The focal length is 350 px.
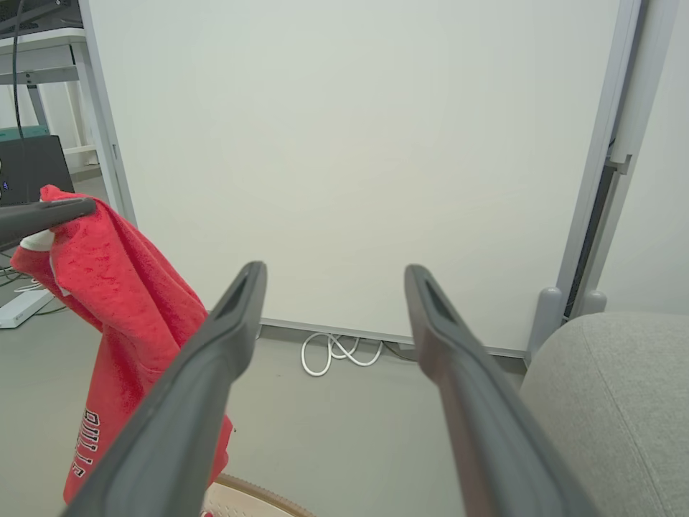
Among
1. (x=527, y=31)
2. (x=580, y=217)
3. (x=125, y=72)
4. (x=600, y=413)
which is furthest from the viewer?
(x=125, y=72)

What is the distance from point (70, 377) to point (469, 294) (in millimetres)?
960

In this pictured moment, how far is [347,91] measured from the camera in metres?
0.644

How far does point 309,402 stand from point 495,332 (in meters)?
0.434

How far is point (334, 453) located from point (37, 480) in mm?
533

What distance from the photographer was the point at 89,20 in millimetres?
694

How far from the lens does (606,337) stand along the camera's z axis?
0.402 metres

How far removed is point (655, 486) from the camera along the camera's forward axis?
0.807 feet

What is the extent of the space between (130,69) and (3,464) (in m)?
0.816

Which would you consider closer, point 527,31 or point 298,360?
point 527,31

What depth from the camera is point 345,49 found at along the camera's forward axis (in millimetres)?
615

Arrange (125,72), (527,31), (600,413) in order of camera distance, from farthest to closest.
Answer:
(125,72) > (527,31) > (600,413)

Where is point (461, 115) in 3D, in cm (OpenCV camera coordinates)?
(20.4, -25.1, 61.7)

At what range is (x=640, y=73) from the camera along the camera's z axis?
1.754ft

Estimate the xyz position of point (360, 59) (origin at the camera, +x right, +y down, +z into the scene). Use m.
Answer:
(0.028, -0.351, 0.615)

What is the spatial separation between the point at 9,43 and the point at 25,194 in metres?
1.065

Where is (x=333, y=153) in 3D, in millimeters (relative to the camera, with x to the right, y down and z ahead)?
(-23, -208, 695)

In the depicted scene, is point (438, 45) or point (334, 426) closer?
point (438, 45)

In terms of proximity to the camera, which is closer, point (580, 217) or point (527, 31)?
point (527, 31)

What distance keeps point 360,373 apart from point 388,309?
0.559 feet

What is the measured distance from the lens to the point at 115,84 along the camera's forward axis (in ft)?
2.424

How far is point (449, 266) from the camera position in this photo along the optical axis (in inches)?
29.10

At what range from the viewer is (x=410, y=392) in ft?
2.570
